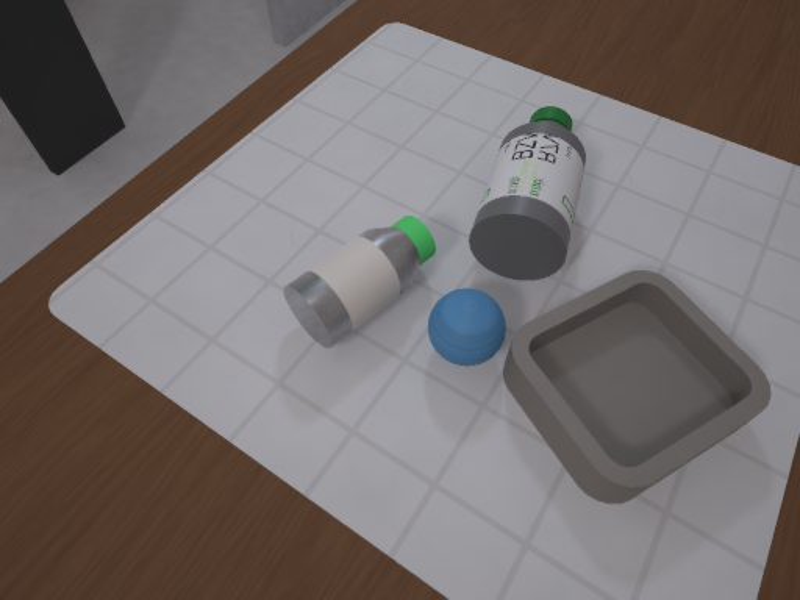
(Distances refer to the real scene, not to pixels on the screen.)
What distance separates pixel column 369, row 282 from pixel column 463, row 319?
5.6 centimetres.
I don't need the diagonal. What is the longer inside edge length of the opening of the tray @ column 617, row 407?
9.0 centimetres.
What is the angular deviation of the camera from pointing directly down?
34°.
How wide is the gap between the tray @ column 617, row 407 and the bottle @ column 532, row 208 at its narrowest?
2.4 centimetres.
